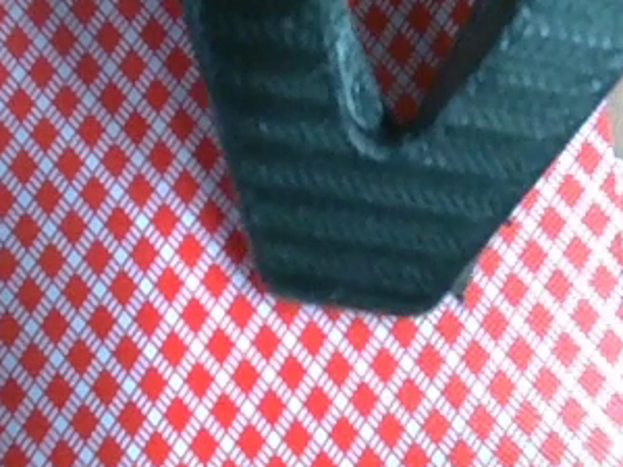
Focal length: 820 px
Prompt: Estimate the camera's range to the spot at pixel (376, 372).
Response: It's roughly 66 millimeters from the lens.

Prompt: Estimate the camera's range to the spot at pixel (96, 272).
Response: It's roughly 67 millimeters from the lens.

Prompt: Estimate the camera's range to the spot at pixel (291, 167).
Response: It's roughly 61 millimeters from the lens.

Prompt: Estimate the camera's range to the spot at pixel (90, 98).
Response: It's roughly 68 millimeters from the lens.

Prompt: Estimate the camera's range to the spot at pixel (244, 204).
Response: It's roughly 64 millimeters from the lens.

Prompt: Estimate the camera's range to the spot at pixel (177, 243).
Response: It's roughly 67 millimeters from the lens.

